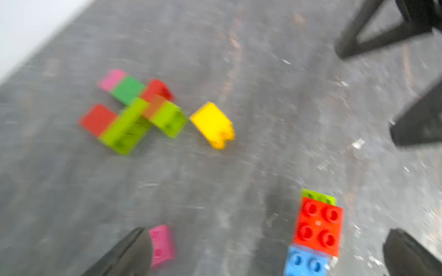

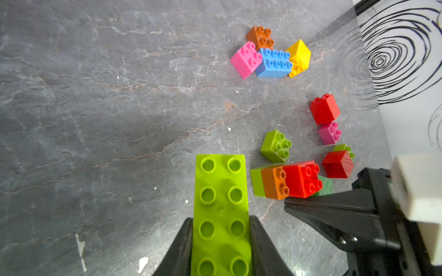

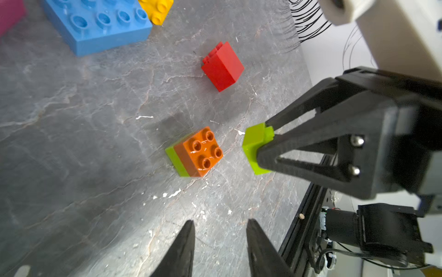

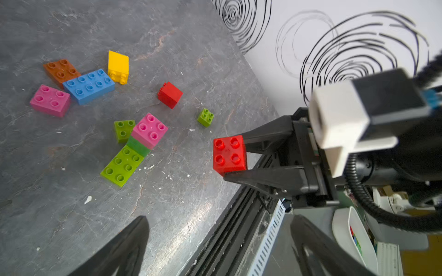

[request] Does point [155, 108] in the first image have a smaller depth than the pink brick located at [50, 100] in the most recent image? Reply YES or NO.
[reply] NO
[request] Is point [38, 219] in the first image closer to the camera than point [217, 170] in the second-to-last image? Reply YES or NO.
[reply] NO
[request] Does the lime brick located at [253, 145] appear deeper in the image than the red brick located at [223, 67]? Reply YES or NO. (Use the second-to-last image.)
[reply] NO
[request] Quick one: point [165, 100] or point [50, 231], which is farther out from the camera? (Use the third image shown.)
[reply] point [165, 100]
